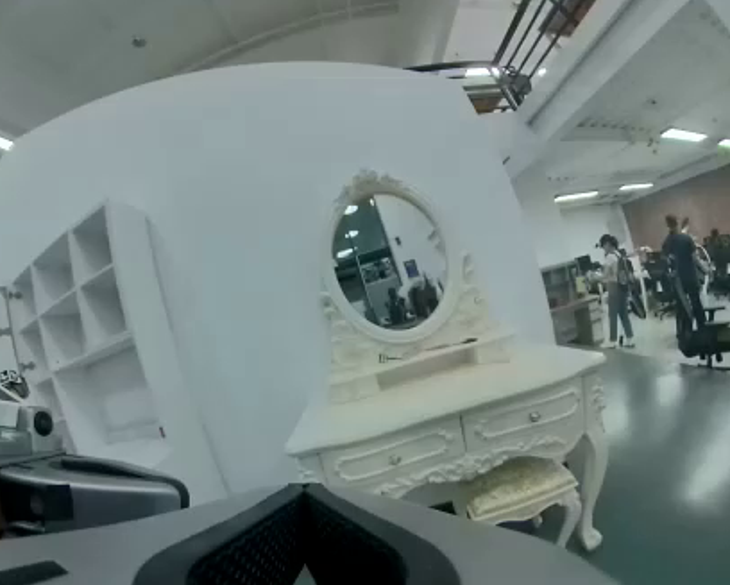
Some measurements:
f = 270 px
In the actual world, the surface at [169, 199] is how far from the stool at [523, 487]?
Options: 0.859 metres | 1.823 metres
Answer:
1.823 metres
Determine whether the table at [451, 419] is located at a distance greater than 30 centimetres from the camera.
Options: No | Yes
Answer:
Yes
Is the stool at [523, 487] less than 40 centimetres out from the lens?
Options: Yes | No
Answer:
No
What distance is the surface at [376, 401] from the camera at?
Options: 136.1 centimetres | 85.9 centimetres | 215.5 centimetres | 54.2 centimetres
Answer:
85.9 centimetres
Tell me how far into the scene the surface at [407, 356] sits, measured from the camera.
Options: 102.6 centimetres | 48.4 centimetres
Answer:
102.6 centimetres
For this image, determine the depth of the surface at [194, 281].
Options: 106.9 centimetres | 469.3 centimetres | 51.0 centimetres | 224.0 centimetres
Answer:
106.9 centimetres
